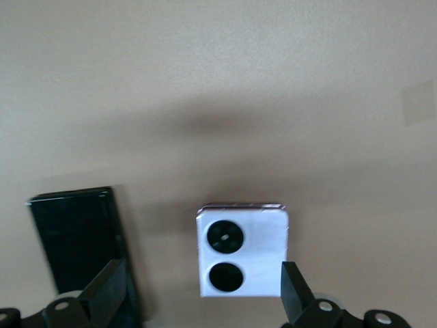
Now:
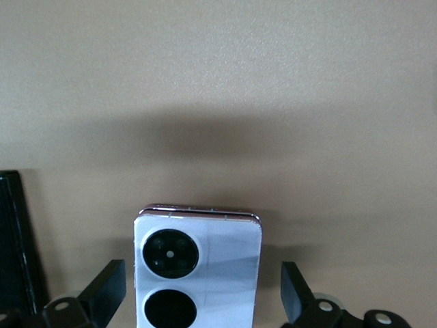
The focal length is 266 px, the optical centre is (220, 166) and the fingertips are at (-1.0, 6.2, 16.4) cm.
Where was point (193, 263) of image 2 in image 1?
[241, 242]
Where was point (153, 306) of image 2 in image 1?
[214, 274]
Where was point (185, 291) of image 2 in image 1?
[236, 262]
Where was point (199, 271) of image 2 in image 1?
[245, 248]
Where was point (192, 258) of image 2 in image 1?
[240, 239]
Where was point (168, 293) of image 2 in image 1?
[224, 265]
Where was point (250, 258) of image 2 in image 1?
[281, 237]
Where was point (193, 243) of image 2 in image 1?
[240, 229]
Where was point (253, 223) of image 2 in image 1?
[280, 212]
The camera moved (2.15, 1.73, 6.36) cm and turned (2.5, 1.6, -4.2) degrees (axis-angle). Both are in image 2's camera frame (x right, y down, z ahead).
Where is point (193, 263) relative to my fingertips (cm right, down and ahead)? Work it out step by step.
Match in image 1: (241, 242)
Lens distortion: small
With the camera's turn undone = (241, 242) rotated by (-2.5, -1.6, 4.2) degrees = (228, 256)
Disparity in x = 228 − 193 = 35 px
Pixels from centre = 228 − 220 = 8 px
Depth = (focal length × move right − pixels from centre × move ahead) ÷ disparity = (266 × 2.15 − 8 × 6.36) ÷ 35 = (571.9 − 50.88) ÷ 35 = 521.02 ÷ 35 = 14.9 cm
Right of the camera = (x − centre x) × depth ÷ focal length = (193 − 220) × 14.9 ÷ 266 = -1.5 cm
Down from the camera = (y − centre y) × depth ÷ focal length = (263 − 166) × 14.9 ÷ 266 = 5.4 cm
Offset = (right, down, depth) − fingertips = (-1.5, 5.4, 14.9) − (-1.0, 6.2, 16.4) = (-0.5, -0.8, -1.5) cm
Would closing now pinch that exact spot? yes
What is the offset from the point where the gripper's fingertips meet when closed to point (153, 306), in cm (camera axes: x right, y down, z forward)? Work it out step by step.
Match in image 1: (214, 274)
Lens distortion: small
With the camera's turn undone = (214, 274) rotated by (-2.5, -1.6, 4.2) degrees = (198, 287)
Disparity in x = 198 − 153 = 45 px
Pixels from centre = 198 − 220 = -22 px
Depth = (focal length × move right − pixels from centre × move ahead) ÷ disparity = (266 × 2.15 − (-22) × 6.36) ÷ 45 = (571.9 − (-139.92)) ÷ 45 = 711.82 ÷ 45 = 15.8 cm
Right of the camera = (x − centre x) × depth ÷ focal length = (153 − 220) × 15.8 ÷ 266 = -4.0 cm
Down from the camera = (y − centre y) × depth ÷ focal length = (306 − 166) × 15.8 ÷ 266 = 8.3 cm
Offset = (right, down, depth) − fingertips = (-4.0, 8.3, 15.8) − (-1.0, 6.2, 16.4) = (-3.0, 2.1, -0.6) cm
Would closing now pinch that exact spot? no
